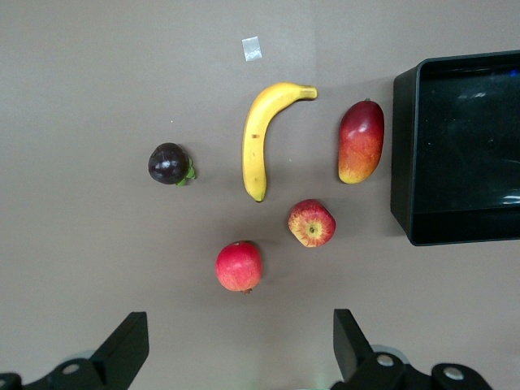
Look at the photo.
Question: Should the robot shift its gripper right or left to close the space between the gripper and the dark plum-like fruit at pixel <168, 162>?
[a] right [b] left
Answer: b

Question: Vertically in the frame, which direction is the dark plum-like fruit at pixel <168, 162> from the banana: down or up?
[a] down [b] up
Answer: a

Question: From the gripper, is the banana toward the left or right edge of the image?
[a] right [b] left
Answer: a

